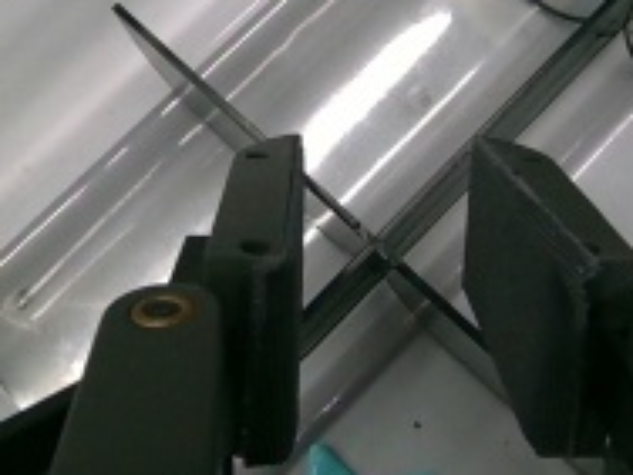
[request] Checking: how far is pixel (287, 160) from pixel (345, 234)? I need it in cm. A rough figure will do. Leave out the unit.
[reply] 4
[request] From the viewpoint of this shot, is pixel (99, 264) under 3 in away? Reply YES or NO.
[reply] NO
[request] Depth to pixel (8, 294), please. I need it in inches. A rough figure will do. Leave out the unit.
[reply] 5
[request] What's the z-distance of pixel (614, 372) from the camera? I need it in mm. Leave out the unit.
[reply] 70
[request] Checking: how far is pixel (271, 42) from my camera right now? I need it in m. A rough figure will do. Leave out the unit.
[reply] 0.14
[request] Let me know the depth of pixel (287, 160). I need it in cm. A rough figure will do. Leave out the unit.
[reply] 9
